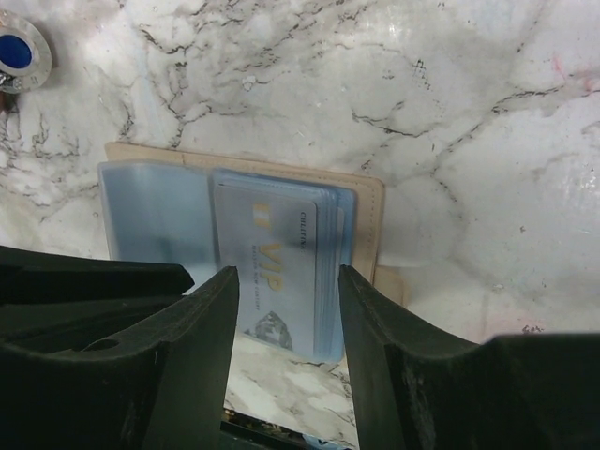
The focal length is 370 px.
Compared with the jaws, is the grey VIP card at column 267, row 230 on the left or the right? My answer: left.
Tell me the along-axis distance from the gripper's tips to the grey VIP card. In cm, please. 3.0 cm ahead.
